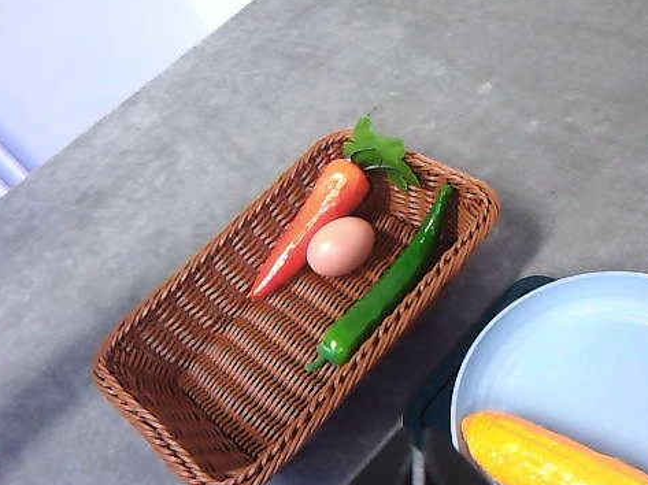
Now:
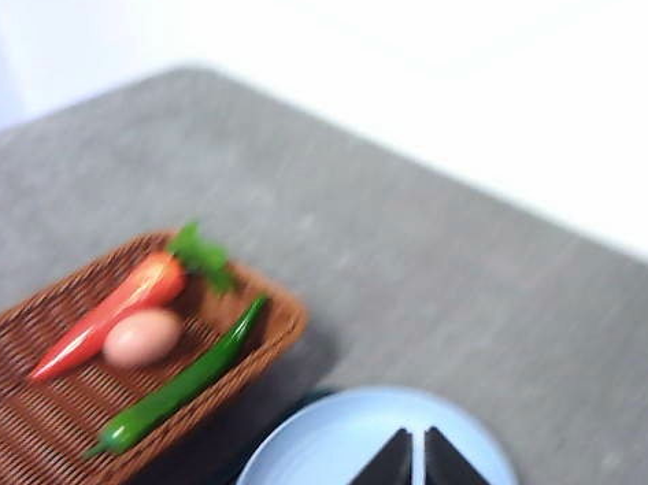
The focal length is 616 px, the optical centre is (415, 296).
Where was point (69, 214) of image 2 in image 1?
[255, 128]
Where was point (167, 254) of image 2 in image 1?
[347, 155]
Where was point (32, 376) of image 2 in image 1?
[252, 293]
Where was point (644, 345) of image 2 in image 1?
out of view
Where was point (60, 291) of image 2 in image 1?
[257, 210]
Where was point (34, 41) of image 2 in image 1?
out of view
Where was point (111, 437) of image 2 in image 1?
[329, 349]
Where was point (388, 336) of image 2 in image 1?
[598, 205]
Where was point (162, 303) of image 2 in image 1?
[352, 206]
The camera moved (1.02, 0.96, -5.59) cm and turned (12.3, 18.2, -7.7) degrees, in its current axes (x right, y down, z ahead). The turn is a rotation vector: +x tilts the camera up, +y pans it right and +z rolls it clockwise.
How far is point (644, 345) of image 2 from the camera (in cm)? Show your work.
Same point in image 1: out of view, so can't triangulate
Estimated depth ≈ 59.9 cm
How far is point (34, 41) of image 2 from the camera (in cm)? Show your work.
Same point in image 1: out of view, so can't triangulate
Estimated depth ≈ 127.9 cm
